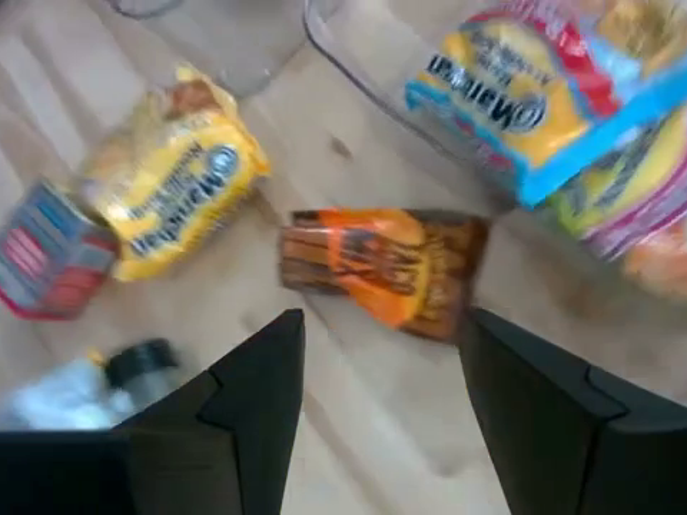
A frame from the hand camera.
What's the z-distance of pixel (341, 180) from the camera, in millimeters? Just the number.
310

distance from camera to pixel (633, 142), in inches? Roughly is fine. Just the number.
9

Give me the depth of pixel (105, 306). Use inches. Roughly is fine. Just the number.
13

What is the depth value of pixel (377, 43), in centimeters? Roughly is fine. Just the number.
32

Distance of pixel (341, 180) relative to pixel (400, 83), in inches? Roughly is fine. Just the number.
3

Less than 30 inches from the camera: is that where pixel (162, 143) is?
yes

